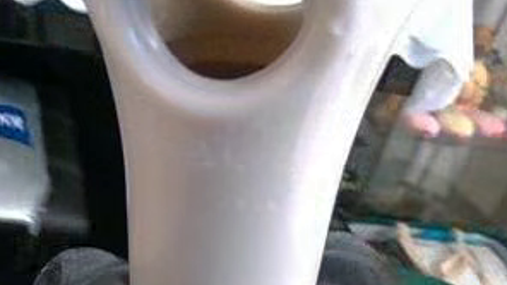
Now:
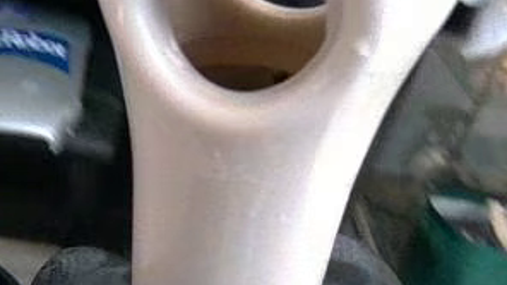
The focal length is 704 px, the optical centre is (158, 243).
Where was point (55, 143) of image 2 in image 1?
[33, 224]
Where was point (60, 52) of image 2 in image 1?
[18, 123]
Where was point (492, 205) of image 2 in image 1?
[399, 225]
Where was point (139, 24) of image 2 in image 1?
moved
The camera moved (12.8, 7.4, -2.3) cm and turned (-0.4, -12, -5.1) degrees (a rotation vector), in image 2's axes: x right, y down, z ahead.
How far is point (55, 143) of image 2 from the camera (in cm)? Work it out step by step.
Same point in image 1: (33, 224)
Lens distortion: small
With the camera's turn undone = (33, 224) rotated by (0.4, 12, 5.1) degrees = (184, 215)
Shift in x = 184 - 55 = 129 px
Pixels from centre = 184 - 158 = 26 px
Depth = (focal length × move right - pixels from centre × move ahead) / shift = (704 × 12.8 - 26 × (-2.3)) / 129 = (9011.2 - (-59.8)) / 129 = 9071 / 129 = 70.3 cm
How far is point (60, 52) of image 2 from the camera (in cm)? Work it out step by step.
Same point in image 1: (18, 123)
Lens distortion: small
With the camera's turn undone = (18, 123) rotated by (0.4, 12, 5.1) degrees = (178, 115)
Shift in x = 178 - 60 = 118 px
Pixels from centre = 178 - 158 = 20 px
Depth = (focal length × move right - pixels from centre × move ahead) / shift = (704 × 12.8 - 20 × (-2.3)) / 118 = (9011.2 - (-46)) / 118 = 9057.2 / 118 = 76.8 cm
